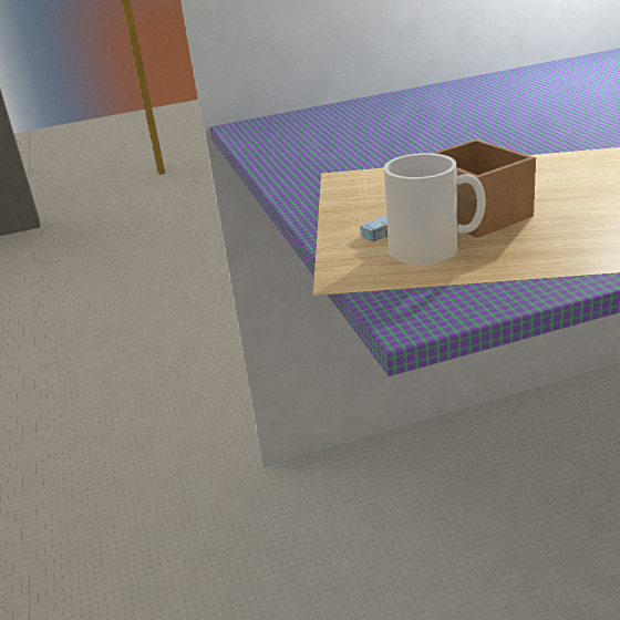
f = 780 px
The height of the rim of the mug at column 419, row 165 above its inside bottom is 4.3 in.
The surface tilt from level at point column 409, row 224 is 90°.
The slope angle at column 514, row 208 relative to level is 90°.
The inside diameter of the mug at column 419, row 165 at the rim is 3.0 in.
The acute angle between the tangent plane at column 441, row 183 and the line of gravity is 0°.
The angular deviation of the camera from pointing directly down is 60°.
